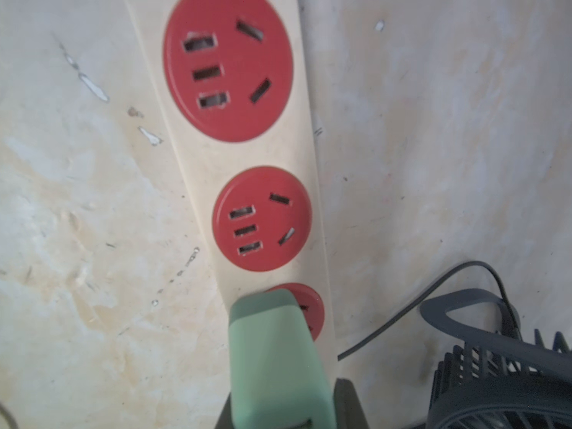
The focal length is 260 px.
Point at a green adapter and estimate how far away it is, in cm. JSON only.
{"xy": [276, 365], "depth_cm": 7.0}
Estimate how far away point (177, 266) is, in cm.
11.2
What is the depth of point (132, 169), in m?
0.093
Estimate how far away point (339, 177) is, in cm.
11.5
